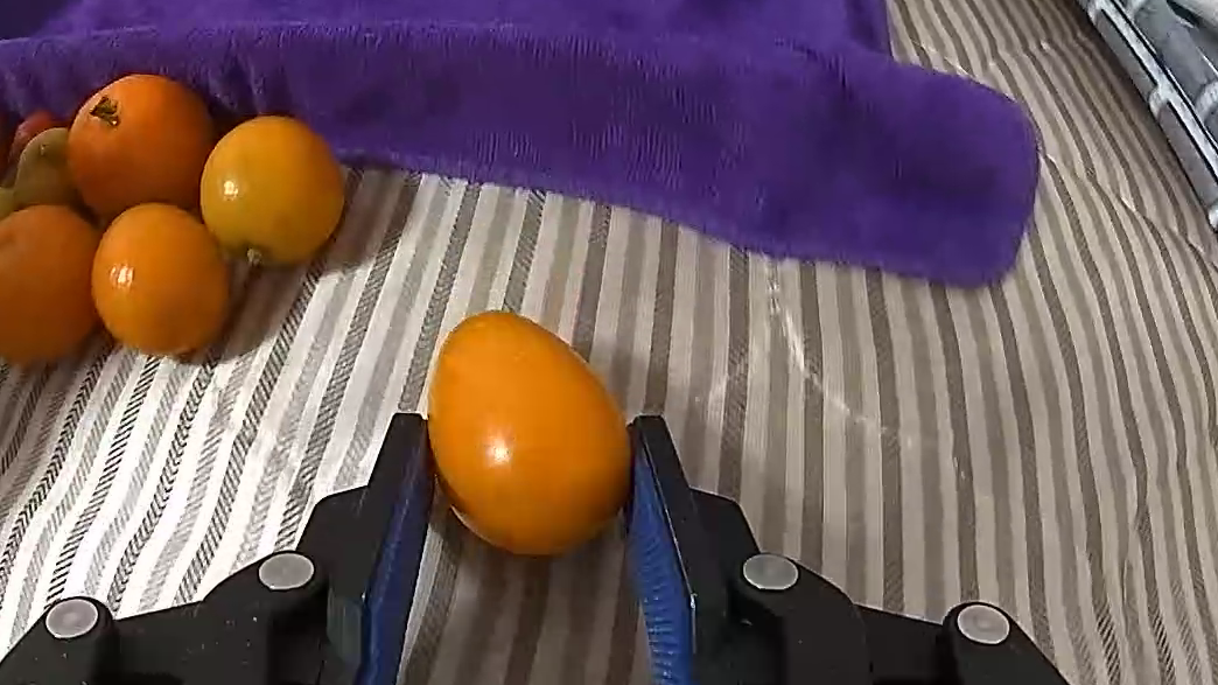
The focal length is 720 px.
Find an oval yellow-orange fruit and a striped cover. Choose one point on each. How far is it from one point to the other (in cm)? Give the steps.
Oval yellow-orange fruit: at (529, 434), depth ≈ 10.0 cm
Striped cover: at (1038, 509), depth ≈ 10.8 cm
Offset in the image plane ≈ 10.3 cm
Depth offset = 10.8 - 10.0 = 0.8 cm
Total distance = √(offset in the image plane² + depth offset²) = √(10.3² + 0.8²) = 10.3 cm
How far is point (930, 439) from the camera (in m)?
0.121
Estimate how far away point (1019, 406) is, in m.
0.122
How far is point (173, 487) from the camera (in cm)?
12.9
